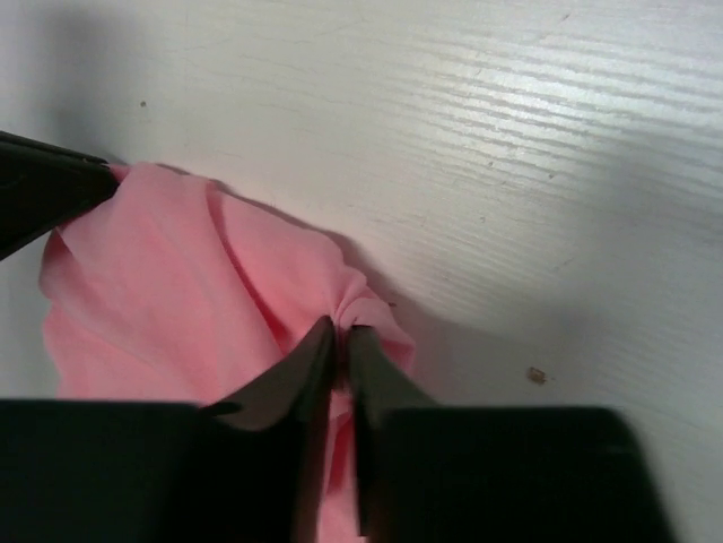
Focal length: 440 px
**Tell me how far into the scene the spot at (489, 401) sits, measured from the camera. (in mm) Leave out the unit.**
156

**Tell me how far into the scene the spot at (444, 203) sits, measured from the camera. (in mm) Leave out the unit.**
149

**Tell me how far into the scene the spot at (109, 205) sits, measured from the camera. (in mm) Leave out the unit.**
209

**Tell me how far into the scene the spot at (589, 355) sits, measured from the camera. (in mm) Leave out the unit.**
137

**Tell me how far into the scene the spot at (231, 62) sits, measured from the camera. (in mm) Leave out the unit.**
179

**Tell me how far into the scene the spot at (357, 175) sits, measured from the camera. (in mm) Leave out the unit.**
163

